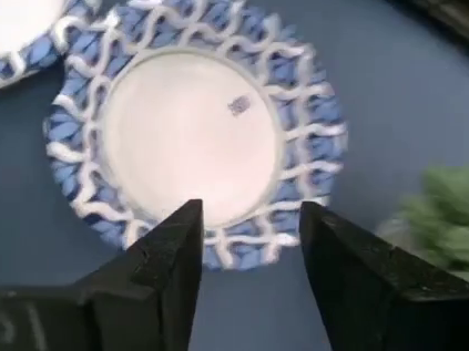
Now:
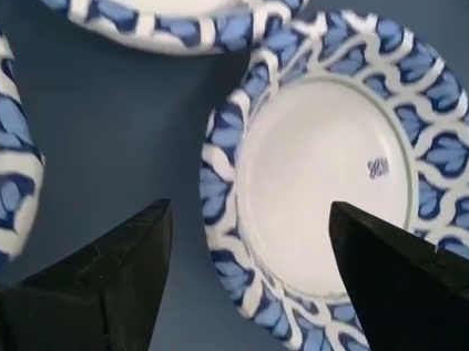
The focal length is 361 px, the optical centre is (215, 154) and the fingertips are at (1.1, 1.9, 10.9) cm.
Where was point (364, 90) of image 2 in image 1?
[192, 50]
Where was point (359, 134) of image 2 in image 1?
[209, 86]
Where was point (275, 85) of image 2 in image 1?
[101, 77]
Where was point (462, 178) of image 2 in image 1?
[301, 84]
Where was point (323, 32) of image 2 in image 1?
[116, 23]
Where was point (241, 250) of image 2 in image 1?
[107, 209]
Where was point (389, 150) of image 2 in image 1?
[241, 87]
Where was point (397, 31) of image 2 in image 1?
out of view
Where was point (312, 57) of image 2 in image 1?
[122, 44]
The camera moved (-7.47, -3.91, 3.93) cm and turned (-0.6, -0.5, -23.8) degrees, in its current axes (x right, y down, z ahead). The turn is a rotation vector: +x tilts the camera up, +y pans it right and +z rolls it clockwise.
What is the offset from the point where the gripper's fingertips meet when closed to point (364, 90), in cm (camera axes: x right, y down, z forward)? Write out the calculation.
Same point in image 1: (192, 50)
Lens distortion: small
Corrected for the turn = (192, 50) rotated by (0.6, 0.5, 23.8) degrees = (240, 46)
Parallax in x = 240 - 364 = -124 px
Pixels from centre = 240 - 215 = 25 px
Depth = (focal length × move right - pixels from centre × move ahead) / parallax = (361 × (-7.47) - 25 × 3.93) / (-124) = (-2696.67 - 98.25) / (-124) = -2794.92 / (-124) = 22.5 cm
Right of the camera = (x - centre x) × depth / focal length = (364 - 215) × 22.5 / 361 = 9.3 cm
Down from the camera = (y - centre y) × depth / focal length = (90 - 154) × 22.5 / 361 = -4.0 cm
Offset = (right, down, depth) - fingertips = (9.3, -4.0, 22.5) - (1.1, 1.9, 10.9) = (8.2, -5.9, 11.6) cm
Between the fingers? no
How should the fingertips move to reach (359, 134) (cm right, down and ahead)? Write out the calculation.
Same point in image 1: (209, 86)
Lens distortion: small
Corrected for the turn = (209, 86) rotated by (0.6, 0.5, 23.8) degrees = (241, 86)
Parallax in x = 241 - 359 = -118 px
Pixels from centre = 241 - 215 = 26 px
Depth = (focal length × move right - pixels from centre × move ahead) / parallax = (361 × (-7.47) - 26 × 3.93) / (-118) = (-2696.67 - 102.18) / (-118) = -2798.85 / (-118) = 23.7 cm
Right of the camera = (x - centre x) × depth / focal length = (359 - 215) × 23.7 / 361 = 9.5 cm
Down from the camera = (y - centre y) × depth / focal length = (134 - 154) × 23.7 / 361 = -1.3 cm
Offset = (right, down, depth) - fingertips = (9.5, -1.3, 23.7) - (1.1, 1.9, 10.9) = (8.4, -3.2, 12.8) cm
Between the fingers? no
